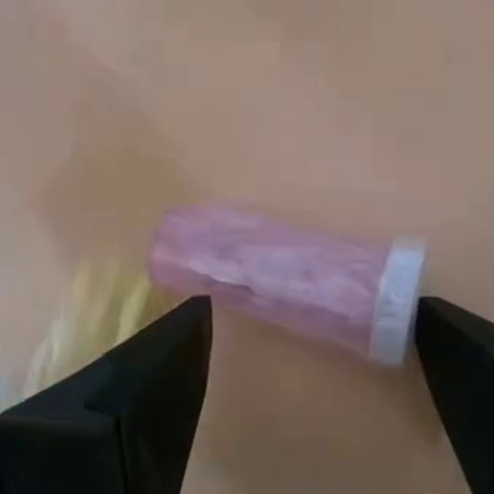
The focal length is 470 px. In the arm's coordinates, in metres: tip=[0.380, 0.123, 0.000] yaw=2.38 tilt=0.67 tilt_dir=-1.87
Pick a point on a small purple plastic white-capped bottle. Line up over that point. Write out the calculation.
Small purple plastic white-capped bottle: at (287, 280)
Spot straight below the gripper: (325, 314)
Gap right in the picture ≈ -0.005 m
Gap up in the picture ≈ 0.007 m
Picture right, in the arm's axes = (cos(yaw), sin(yaw)) = (cos(2.38), sin(2.38)) = (-0.724, 0.690)
Picture up, in the arm's axes = (-sin(yaw), cos(yaw)) = (-0.690, -0.724)
Move = gap right * picture right + gap up * picture up = -0.005 * (-0.724, 0.690) + 0.007 * (-0.690, -0.724) = (-0.001, -0.009) m
New position = tip + move = (0.380, 0.123) + (-0.001, -0.009) = (0.379, 0.114) m
Length of the move = sqrt((-0.001)^2 + (-0.009)^2) = 0.009 m
Already lined up (within 0.02 m)? 0.009 < 0.02, so yes
